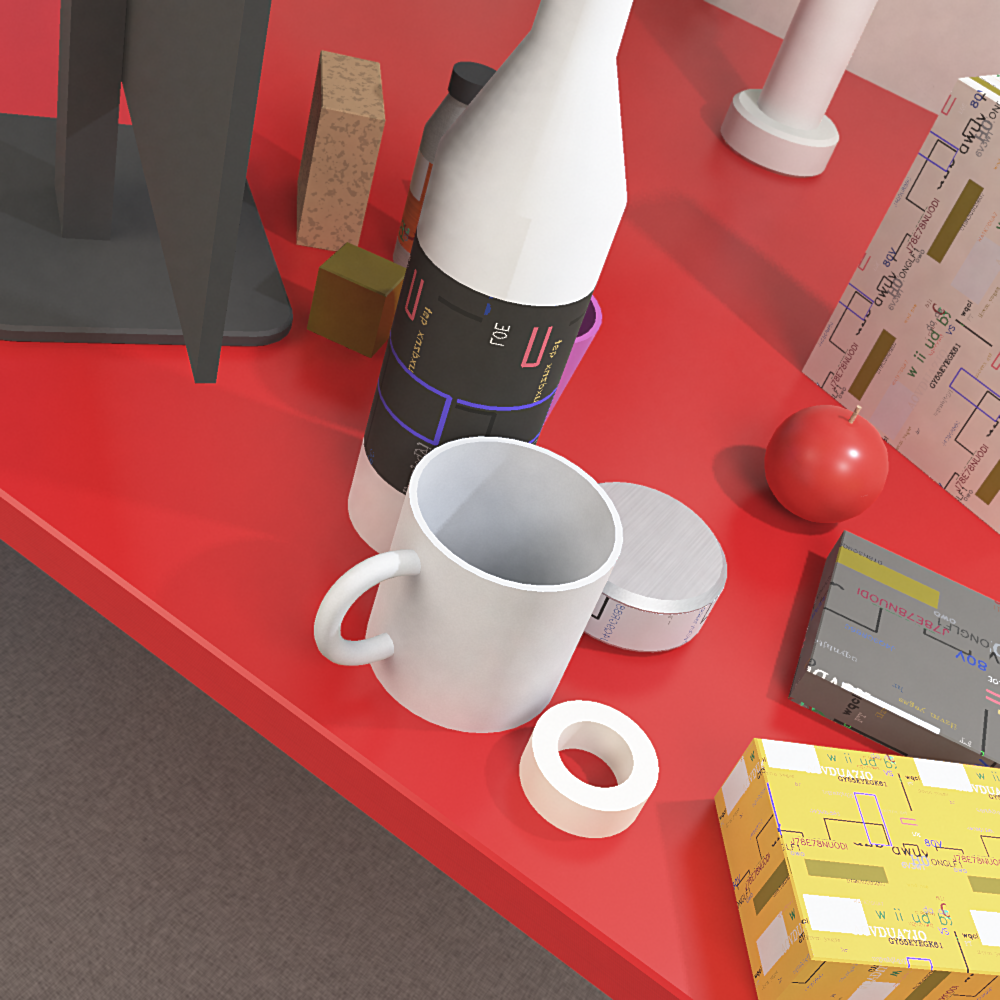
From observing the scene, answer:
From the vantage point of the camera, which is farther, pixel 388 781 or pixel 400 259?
pixel 400 259

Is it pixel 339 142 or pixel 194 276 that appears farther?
pixel 339 142

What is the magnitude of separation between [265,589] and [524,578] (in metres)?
0.12

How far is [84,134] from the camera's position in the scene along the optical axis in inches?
24.49

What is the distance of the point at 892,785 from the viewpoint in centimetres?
48.0

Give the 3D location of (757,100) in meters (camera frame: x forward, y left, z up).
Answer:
(1.029, -0.218, 0.339)

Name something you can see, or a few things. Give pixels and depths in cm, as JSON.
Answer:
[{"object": "can", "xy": [657, 573], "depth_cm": 54.8}, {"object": "block", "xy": [356, 299], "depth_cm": 65.0}]

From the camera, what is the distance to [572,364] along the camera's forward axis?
1.936 feet

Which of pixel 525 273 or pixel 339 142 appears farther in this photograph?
pixel 339 142

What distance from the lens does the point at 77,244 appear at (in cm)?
65.8

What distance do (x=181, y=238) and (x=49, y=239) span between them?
0.22 m

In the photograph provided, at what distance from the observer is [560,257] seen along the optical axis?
454mm

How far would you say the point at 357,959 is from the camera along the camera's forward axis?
1253 millimetres

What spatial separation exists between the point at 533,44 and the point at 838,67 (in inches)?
24.91

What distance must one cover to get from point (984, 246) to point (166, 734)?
1.05m

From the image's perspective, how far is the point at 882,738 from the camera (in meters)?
0.55

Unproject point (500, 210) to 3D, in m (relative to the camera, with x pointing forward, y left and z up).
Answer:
(0.441, 0.000, 0.105)

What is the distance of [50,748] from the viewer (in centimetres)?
133.6
